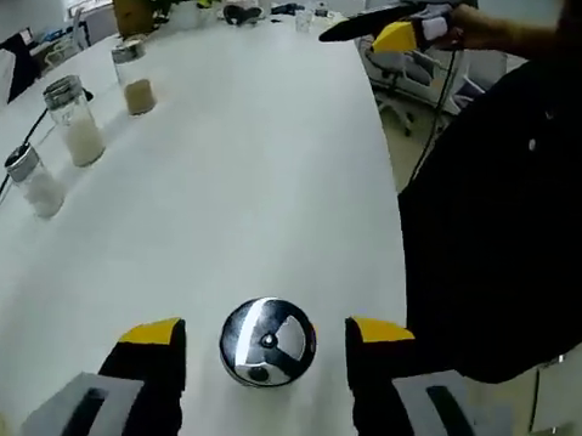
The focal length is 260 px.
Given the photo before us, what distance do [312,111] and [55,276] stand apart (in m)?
0.408

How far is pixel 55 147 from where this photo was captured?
0.952 feet

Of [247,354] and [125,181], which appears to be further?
[125,181]

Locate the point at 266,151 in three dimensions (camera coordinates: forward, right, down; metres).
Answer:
(0.304, -0.029, -0.082)

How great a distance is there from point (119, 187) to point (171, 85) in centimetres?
26.3

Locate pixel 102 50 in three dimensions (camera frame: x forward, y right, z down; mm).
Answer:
(616, -706, -643)

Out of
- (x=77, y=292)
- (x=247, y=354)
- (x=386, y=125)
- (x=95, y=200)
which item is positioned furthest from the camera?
(x=386, y=125)

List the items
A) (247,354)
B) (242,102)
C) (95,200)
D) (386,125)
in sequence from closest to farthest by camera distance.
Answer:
(247,354), (95,200), (242,102), (386,125)

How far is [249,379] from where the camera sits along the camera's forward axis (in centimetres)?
9.4

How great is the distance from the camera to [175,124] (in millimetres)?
327

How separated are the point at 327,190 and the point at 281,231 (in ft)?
0.241

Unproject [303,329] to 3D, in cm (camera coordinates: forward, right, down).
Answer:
(10.9, 0.6, 5.1)

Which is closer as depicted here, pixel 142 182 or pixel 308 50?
pixel 142 182

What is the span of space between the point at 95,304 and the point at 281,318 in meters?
0.189

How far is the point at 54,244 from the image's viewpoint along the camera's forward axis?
19.8 centimetres

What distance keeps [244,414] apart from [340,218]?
20.0cm

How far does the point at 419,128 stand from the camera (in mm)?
1734

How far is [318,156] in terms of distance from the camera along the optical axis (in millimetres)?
307

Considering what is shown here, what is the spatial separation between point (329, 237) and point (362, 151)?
14.3 centimetres

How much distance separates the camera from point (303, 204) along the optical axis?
262 mm

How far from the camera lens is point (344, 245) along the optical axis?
0.238m

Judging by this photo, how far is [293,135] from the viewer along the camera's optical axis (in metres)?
0.326

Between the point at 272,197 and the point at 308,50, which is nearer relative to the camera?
the point at 272,197
